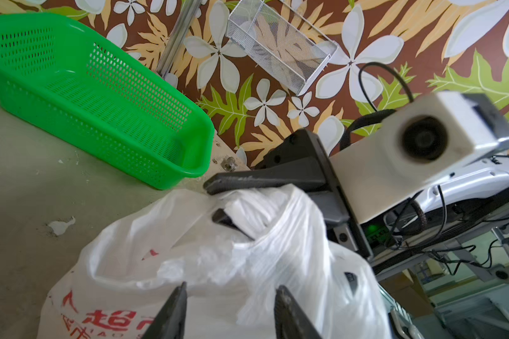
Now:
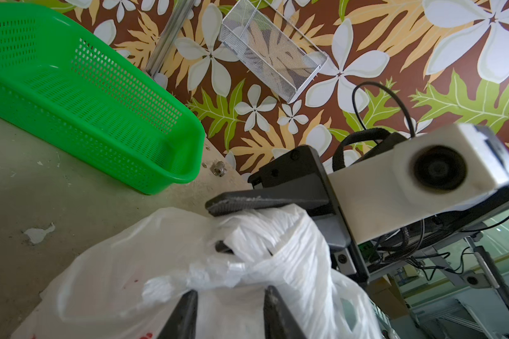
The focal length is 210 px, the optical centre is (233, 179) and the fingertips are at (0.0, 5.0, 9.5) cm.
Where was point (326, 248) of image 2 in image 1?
[321, 219]
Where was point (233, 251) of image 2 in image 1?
[233, 223]
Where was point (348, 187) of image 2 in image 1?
[347, 167]
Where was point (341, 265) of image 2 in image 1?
[342, 243]
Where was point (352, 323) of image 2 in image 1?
[353, 290]
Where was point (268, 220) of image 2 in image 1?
[265, 197]
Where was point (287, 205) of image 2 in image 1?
[284, 186]
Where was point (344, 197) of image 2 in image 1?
[344, 177]
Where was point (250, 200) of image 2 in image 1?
[242, 179]
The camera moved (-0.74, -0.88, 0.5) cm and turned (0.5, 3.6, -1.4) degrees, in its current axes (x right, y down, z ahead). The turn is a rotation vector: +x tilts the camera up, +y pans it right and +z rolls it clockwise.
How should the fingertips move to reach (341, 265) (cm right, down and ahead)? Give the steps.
Match in image 1: (342, 243)
Lens distortion: small, but non-square pixels can throw off triangulation
Estimated depth: about 14.4 cm
Right of the camera: about 7.4 cm
Down from the camera: about 5.5 cm
Offset = (right, down, depth) - fingertips = (7.4, 5.5, 14.4) - (0.0, 5.0, 9.5) = (7.4, 0.5, 4.9) cm
Is that point where the fingertips would close? no
